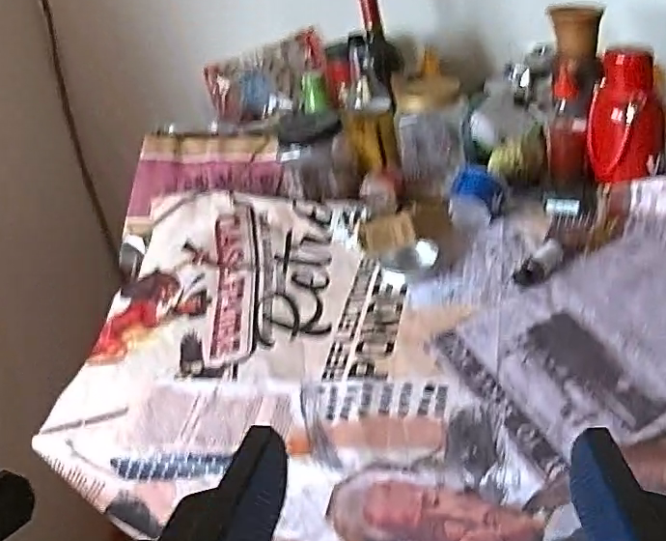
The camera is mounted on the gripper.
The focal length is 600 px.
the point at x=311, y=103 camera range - 949 mm
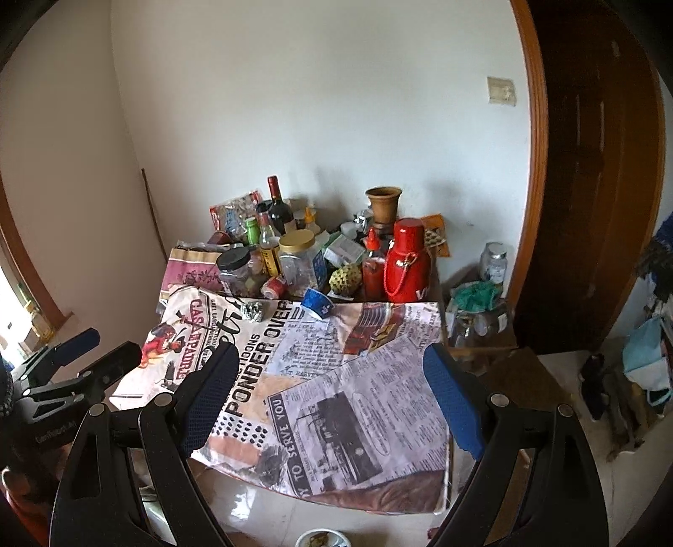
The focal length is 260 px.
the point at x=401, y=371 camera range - 436 mm
